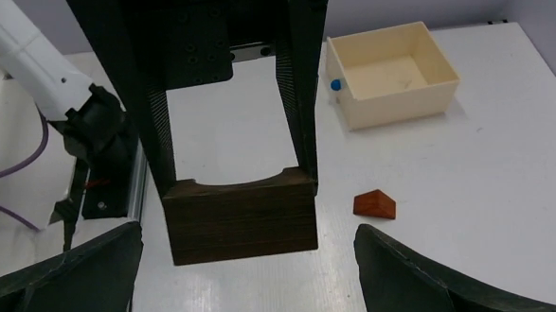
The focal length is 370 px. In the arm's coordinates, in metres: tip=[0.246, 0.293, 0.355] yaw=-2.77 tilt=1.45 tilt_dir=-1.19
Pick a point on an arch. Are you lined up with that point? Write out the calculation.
Arch: at (239, 223)
Going straight down, the gripper lands at: (246, 231)
Gap right in the image ~ -0.003 m
Gap up in the image ~ 0.002 m
Image right, in the arm's axes = (cos(yaw), sin(yaw)) = (cos(-2.77), sin(-2.77)) = (-0.932, -0.363)
Image up, in the arm's axes = (-sin(yaw), cos(yaw)) = (0.363, -0.932)
Move = gap right * image right + gap up * image up = -0.003 * (-0.932, -0.363) + 0.002 * (0.363, -0.932) = (0.004, -0.001) m
New position = tip + move = (0.246, 0.293) + (0.004, -0.001) = (0.250, 0.292) m
Length of the move = sqrt(0.004**2 + (-0.001)**2) = 0.004 m
Lined up (within 0.02 m)? 0.004 < 0.02, so yes
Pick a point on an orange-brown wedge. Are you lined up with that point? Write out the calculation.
Orange-brown wedge: at (375, 205)
Going straight down, the gripper lands at: (246, 231)
Gap right in the image ~ 0.132 m
Gap up in the image ~ 0.187 m
Image right, in the arm's axes = (cos(yaw), sin(yaw)) = (cos(-2.77), sin(-2.77)) = (-0.932, -0.363)
Image up, in the arm's axes = (-sin(yaw), cos(yaw)) = (0.363, -0.932)
Move = gap right * image right + gap up * image up = 0.132 * (-0.932, -0.363) + 0.187 * (0.363, -0.932) = (-0.055, -0.222) m
New position = tip + move = (0.246, 0.293) + (-0.055, -0.222) = (0.191, 0.071) m
Length of the move = sqrt((-0.055)**2 + (-0.222)**2) = 0.229 m
Lined up (within 0.02 m)? 0.229 >= 0.02, so no
